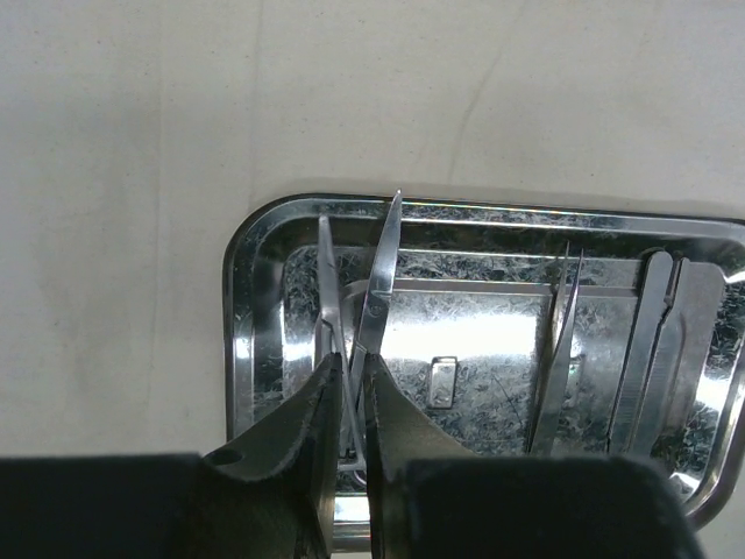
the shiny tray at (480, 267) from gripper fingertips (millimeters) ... 74
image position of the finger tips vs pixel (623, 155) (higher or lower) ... lower
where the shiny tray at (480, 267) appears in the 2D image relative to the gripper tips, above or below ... above
